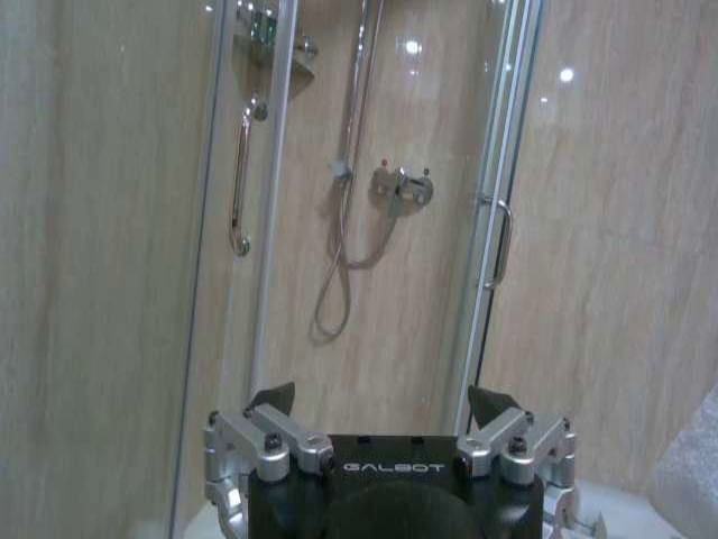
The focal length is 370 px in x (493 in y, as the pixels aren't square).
[request] Give me the depth of the spot at pixel (386,27). Report lengths in meters. Digits only.
[reply] 1.3
[request] Say whether the spot at pixel (281,276) is located less than 2.2 meters from the camera that shot this.
[reply] Yep.
[request] Tell me the distance between the camera and the spot at pixel (549,106). Report lengths in meters. Digits only.
[reply] 1.2
[request] From where this photo was taken, how far away is the spot at pixel (700,197)? Report lengths in meters. Digits only.
[reply] 1.2
[request] the depth at the spot at pixel (607,363)? Report lengths in meters. Digits only.
[reply] 1.3
